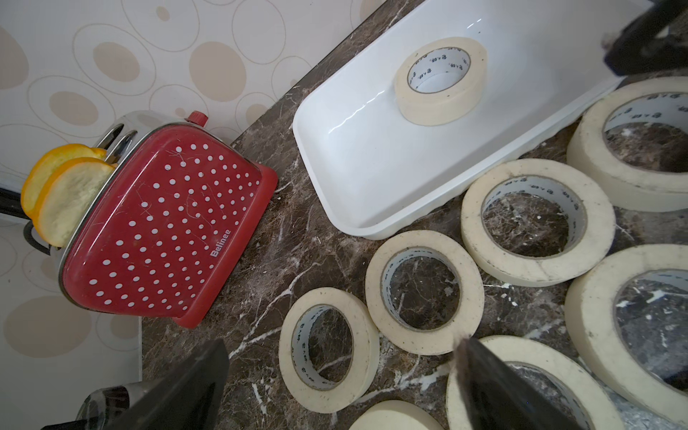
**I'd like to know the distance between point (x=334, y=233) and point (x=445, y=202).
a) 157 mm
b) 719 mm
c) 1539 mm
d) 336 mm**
a) 157 mm

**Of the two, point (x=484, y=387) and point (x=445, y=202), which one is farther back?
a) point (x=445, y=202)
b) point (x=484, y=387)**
a) point (x=445, y=202)

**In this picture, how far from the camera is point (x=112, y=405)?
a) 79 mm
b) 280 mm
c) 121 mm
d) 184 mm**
b) 280 mm

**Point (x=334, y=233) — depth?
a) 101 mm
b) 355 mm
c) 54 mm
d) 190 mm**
b) 355 mm

